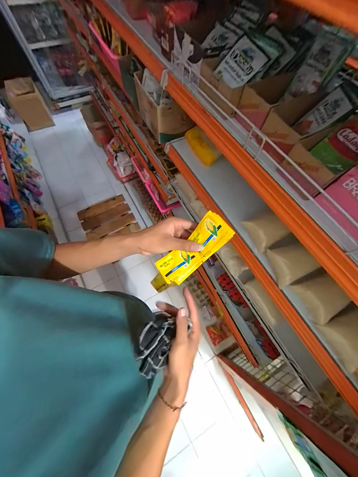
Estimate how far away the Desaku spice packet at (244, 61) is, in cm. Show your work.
Opposite edges: (257, 46), (224, 82)
Actual size ≈ 9.4 cm
Size in pixels = sqrt((257 - 224)^2 + (82 - 46)^2) = 49 px
Focal length ≈ 170 px
Depth = focal length * actual size / size in pixels = 170 * 9.4 / 49 = 32.6 cm
